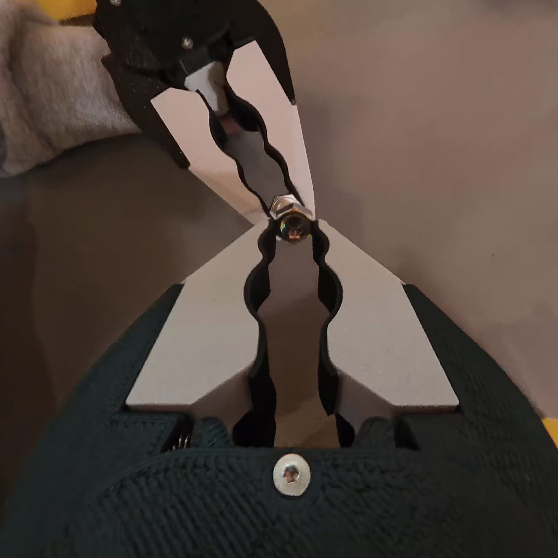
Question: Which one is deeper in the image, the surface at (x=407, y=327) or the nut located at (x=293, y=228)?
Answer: The nut located at (x=293, y=228)

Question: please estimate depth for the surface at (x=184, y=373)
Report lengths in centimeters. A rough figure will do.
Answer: 7 centimeters

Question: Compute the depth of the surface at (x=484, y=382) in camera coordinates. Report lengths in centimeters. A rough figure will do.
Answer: 7 centimeters

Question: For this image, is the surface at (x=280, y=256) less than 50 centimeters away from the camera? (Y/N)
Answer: Y

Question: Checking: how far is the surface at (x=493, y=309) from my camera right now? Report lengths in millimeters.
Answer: 236 millimeters

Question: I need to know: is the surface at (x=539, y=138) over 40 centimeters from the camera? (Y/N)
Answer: N

